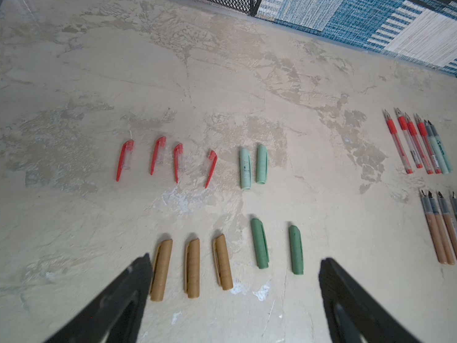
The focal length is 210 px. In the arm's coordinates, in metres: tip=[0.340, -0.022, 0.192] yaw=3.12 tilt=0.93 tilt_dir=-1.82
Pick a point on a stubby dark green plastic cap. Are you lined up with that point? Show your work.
Stubby dark green plastic cap: pixel (259, 241)
Where the gripper would land if lowered straight down: (191, 262)
Offset right in the image ≈ 0.088 m
Offset up in the image ≈ 0.023 m
Image right, in the arm's axes = (cos(yaw), sin(yaw)) = (cos(3.12), sin(3.12)) = (-1.000, 0.022)
Image up, in the arm's axes = (-sin(yaw), cos(yaw)) = (-0.022, -1.000)
Move = offset right · image right + offset up · image up = 0.088 · (-1.000, 0.022) + 0.023 · (-0.022, -1.000) = (-0.089, -0.021) m
Goal = tip + move = (0.340, -0.022) + (-0.089, -0.021) = (0.251, -0.043) m
Length of the move = √((-0.089)² + (-0.021)²) = 0.091 m
Lined up (within 0.02 m)? 0.091 ≥ 0.02, so no
